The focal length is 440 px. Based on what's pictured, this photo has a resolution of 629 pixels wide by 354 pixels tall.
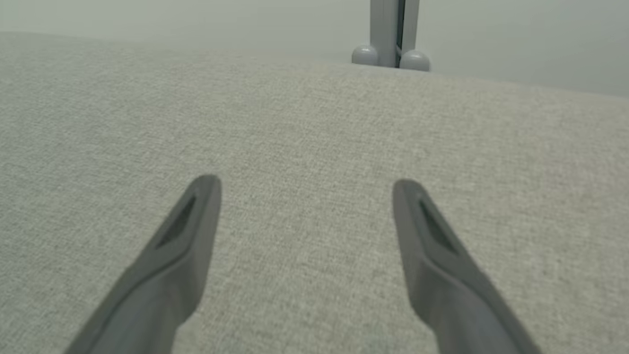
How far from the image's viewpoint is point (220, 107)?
10.65 inches

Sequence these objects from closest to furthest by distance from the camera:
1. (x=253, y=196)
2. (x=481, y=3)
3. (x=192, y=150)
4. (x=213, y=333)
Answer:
(x=213, y=333) → (x=253, y=196) → (x=192, y=150) → (x=481, y=3)

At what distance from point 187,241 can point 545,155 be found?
0.634 feet

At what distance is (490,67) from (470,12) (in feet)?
0.26

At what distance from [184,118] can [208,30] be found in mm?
508

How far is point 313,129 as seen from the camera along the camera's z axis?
24.3cm

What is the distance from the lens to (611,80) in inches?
20.34

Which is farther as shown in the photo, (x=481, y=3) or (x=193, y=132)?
(x=481, y=3)

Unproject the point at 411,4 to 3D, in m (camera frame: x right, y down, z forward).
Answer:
(0.125, -0.224, 0.559)

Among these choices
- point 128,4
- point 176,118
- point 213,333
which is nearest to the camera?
point 213,333

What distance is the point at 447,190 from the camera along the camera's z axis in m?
0.20

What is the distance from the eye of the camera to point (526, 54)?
1.766ft

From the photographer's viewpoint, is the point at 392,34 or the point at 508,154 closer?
the point at 508,154

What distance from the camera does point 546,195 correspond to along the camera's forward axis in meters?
0.19

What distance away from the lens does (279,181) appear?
0.21 m

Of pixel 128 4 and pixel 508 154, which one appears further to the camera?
pixel 128 4

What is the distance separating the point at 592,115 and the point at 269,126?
18.8cm

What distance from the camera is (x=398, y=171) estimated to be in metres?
0.21

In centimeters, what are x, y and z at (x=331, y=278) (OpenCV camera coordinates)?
(0.6, 3.8, 16.3)

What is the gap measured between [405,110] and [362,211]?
0.315 feet

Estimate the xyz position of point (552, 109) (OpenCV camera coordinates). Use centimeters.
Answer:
(14.2, -4.1, 25.8)

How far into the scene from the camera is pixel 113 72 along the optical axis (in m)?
0.33

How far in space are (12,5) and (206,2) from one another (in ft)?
1.65
